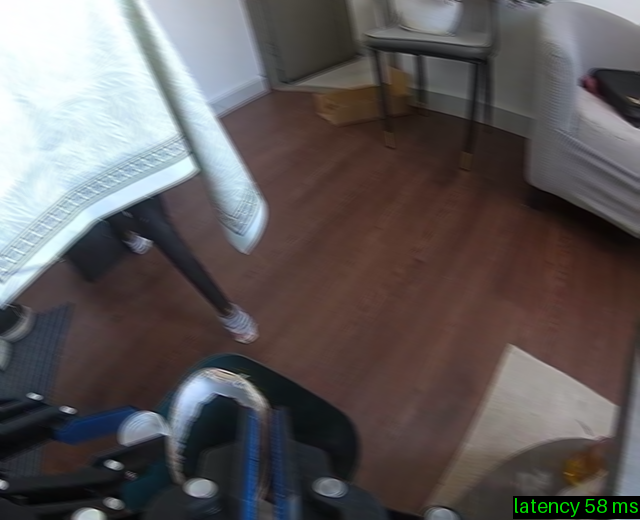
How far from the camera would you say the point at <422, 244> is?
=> ~912 millimeters
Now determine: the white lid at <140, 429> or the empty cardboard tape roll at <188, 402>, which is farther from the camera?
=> The white lid
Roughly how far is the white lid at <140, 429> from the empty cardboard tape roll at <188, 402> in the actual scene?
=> ~119 millimeters
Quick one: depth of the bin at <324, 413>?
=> ~356 millimeters
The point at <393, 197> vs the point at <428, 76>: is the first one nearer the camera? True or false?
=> True
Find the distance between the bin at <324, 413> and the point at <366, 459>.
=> ~270 millimeters
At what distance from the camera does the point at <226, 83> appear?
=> ~1848 millimeters
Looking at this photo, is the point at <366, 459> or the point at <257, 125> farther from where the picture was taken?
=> The point at <257, 125>
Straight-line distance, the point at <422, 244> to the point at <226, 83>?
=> ~1549 millimeters
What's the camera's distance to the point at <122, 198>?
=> ~369 millimeters
